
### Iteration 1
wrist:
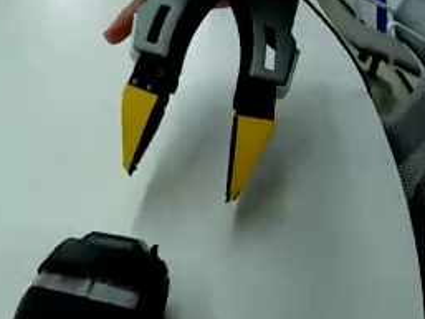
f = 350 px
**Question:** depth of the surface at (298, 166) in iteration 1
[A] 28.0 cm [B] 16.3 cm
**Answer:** [A] 28.0 cm

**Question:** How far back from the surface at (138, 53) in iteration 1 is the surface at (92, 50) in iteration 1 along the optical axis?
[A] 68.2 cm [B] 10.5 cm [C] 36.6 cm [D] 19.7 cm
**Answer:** [D] 19.7 cm


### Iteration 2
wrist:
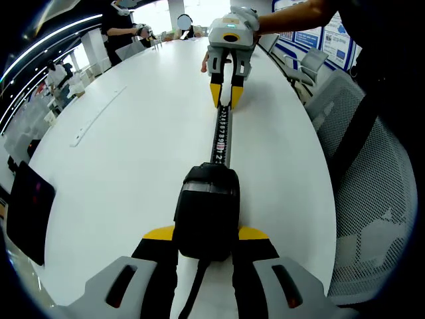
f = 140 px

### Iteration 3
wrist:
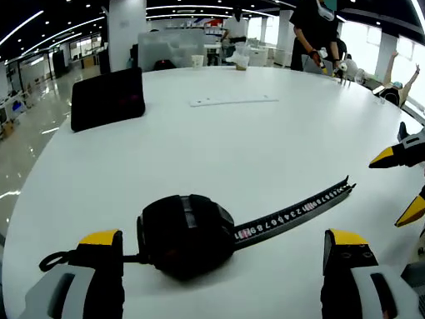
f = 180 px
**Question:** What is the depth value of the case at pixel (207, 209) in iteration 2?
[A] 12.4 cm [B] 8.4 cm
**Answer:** [B] 8.4 cm

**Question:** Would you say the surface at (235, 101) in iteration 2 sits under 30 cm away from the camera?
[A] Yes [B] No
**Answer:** [A] Yes


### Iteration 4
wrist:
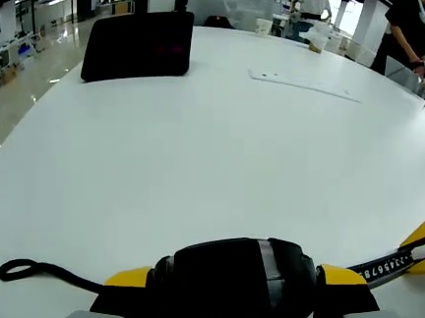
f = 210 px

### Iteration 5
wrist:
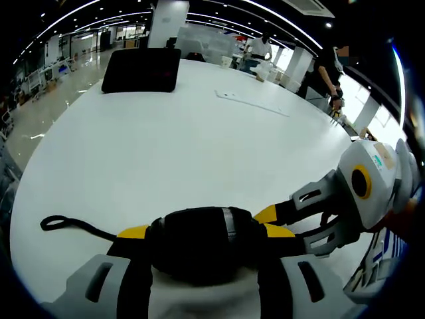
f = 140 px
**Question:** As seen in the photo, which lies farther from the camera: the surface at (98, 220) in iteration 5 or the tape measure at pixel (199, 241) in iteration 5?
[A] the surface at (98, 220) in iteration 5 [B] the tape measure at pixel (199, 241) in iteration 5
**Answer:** [A] the surface at (98, 220) in iteration 5


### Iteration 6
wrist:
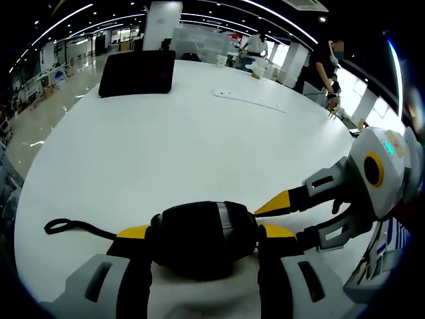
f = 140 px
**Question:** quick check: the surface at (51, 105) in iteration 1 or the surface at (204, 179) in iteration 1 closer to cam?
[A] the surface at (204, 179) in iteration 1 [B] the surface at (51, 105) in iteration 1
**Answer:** [A] the surface at (204, 179) in iteration 1

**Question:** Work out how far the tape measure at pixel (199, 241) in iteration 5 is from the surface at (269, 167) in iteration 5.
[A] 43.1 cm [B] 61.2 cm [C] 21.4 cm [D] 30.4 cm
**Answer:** [C] 21.4 cm

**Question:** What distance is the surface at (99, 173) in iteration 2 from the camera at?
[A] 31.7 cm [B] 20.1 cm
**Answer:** [B] 20.1 cm

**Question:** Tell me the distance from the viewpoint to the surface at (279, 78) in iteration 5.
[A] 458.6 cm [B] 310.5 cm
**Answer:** [A] 458.6 cm

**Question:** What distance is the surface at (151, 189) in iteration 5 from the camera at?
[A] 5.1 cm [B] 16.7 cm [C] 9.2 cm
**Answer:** [B] 16.7 cm

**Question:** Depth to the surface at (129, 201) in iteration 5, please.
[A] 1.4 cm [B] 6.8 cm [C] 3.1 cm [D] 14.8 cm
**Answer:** [D] 14.8 cm

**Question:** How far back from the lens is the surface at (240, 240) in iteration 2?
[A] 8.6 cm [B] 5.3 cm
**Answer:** [A] 8.6 cm

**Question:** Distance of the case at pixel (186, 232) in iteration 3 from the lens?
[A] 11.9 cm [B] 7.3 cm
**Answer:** [A] 11.9 cm

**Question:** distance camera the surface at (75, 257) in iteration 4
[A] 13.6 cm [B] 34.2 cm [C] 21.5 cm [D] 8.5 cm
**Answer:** [A] 13.6 cm

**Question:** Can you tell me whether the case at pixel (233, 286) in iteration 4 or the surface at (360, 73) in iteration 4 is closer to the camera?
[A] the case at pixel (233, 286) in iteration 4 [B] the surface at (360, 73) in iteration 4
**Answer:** [A] the case at pixel (233, 286) in iteration 4

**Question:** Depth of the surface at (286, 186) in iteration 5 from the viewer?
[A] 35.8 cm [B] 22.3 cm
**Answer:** [B] 22.3 cm

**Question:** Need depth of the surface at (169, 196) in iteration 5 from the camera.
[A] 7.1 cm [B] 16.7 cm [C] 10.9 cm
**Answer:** [B] 16.7 cm

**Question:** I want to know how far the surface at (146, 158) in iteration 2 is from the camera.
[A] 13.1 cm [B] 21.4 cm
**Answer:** [B] 21.4 cm

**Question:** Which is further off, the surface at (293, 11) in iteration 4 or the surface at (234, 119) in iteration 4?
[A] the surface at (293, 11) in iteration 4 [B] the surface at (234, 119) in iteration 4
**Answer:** [A] the surface at (293, 11) in iteration 4

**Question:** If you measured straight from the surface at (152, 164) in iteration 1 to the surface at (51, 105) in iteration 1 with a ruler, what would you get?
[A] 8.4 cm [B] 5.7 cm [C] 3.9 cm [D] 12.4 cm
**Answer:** [D] 12.4 cm

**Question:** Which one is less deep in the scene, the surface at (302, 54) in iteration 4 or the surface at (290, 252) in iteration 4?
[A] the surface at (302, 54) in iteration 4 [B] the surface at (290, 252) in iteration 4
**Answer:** [B] the surface at (290, 252) in iteration 4

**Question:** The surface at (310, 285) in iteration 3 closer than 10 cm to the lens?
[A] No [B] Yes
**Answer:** [A] No

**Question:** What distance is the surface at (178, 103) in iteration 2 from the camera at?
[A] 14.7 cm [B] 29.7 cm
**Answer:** [B] 29.7 cm

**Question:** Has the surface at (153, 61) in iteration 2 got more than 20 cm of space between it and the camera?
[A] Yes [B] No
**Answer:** [A] Yes

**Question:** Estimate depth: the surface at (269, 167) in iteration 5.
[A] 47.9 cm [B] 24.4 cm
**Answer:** [B] 24.4 cm

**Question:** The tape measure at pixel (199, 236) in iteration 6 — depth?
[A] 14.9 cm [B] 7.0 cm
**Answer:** [B] 7.0 cm

